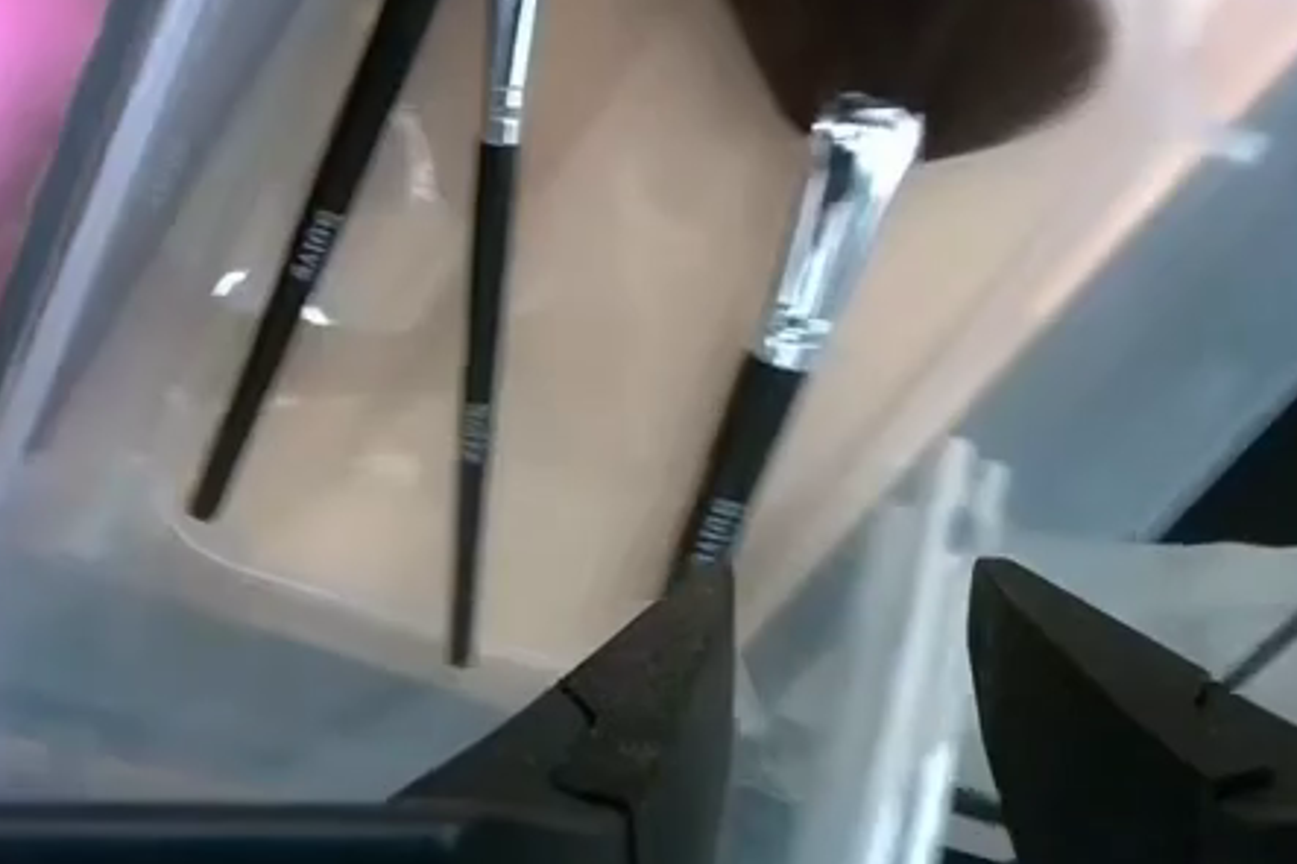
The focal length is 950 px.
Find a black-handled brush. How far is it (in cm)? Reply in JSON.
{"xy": [341, 165], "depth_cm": 13.7}
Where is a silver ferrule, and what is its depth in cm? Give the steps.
Location: (868, 133)
Edge pixels: (761, 360), (883, 103)
Size in the image = sqrt((883 - 761)^2 + (360 - 103)^2) = 284 px
True size ≈ 4.5 cm
Depth = focal length * true size / size in the image = 950 * 4.5 / 284 = 15.1 cm
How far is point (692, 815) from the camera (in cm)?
7.7
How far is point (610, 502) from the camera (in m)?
0.188
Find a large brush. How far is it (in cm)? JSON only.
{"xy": [920, 10], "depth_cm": 13.3}
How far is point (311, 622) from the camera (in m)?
0.184
